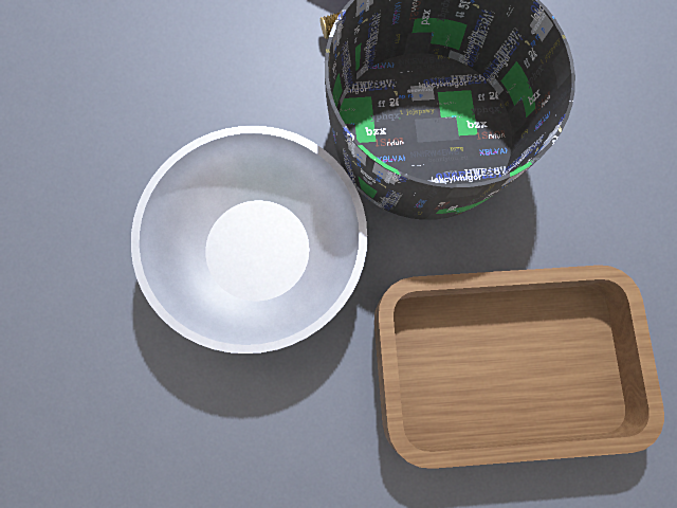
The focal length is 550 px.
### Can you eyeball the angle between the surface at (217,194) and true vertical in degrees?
54

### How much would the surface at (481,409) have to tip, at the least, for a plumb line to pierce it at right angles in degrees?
0

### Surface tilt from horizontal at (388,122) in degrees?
0

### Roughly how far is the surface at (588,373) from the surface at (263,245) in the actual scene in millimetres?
172

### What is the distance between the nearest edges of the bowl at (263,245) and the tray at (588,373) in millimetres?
15

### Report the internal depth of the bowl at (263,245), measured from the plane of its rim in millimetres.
30

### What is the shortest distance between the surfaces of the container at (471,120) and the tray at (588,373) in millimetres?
31

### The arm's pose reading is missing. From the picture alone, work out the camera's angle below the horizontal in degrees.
77

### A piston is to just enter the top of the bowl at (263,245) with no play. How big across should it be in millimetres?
99

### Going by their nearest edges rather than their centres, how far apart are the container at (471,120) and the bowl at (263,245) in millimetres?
4

